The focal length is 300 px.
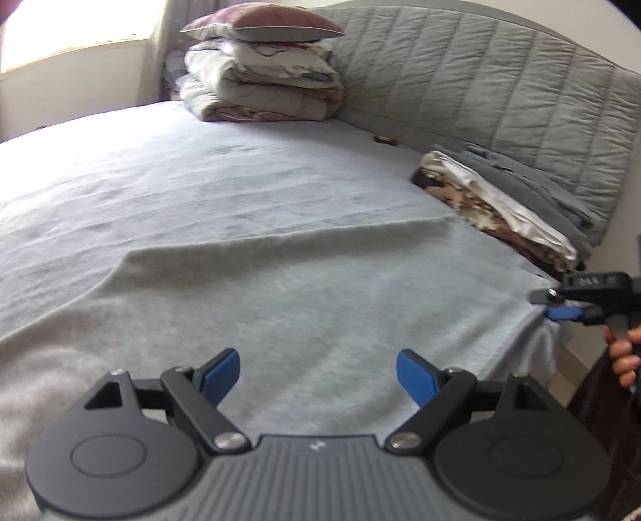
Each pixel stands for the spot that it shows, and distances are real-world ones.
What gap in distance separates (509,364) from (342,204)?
1.091 feet

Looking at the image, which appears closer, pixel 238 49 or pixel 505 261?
pixel 505 261

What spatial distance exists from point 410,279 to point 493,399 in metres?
0.25

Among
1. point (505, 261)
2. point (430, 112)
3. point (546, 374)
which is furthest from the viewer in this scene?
point (430, 112)

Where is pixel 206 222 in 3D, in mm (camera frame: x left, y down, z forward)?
(141, -76, 358)

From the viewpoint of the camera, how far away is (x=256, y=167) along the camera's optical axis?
1.756 feet

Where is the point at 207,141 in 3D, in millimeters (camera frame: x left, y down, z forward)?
(275, -351, 653)

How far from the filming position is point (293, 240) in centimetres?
32.1

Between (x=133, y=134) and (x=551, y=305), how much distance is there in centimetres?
102.5

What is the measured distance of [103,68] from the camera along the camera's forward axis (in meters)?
1.40

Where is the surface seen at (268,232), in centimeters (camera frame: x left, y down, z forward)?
(6.0, -6.0, 35.8)

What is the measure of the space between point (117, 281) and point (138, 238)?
0.10 meters

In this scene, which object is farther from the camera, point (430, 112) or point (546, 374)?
point (430, 112)

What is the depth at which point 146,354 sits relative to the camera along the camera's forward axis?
192 millimetres

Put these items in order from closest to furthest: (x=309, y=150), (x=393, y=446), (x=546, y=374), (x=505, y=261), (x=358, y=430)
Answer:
1. (x=393, y=446)
2. (x=358, y=430)
3. (x=546, y=374)
4. (x=505, y=261)
5. (x=309, y=150)

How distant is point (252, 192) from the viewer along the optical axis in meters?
0.45

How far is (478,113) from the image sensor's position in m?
0.70

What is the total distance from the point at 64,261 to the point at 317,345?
29.8cm

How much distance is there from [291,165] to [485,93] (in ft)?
2.17

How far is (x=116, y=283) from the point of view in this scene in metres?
0.23

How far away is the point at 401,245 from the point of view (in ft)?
1.25

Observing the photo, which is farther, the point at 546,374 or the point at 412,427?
the point at 546,374

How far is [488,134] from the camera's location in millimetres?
696
